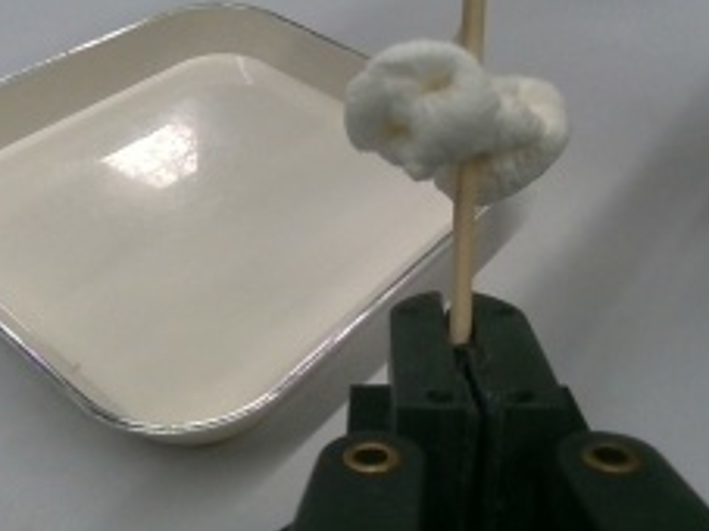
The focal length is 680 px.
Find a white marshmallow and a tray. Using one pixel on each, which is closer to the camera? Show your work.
White marshmallow: pixel (420, 98), depth ~ 8.9 cm
Tray: pixel (138, 198), depth ~ 20.7 cm
Depths: 8.9 < 20.7
Closer: white marshmallow
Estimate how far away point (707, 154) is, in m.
0.246
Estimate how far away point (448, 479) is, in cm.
7.9
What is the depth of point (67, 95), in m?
0.228
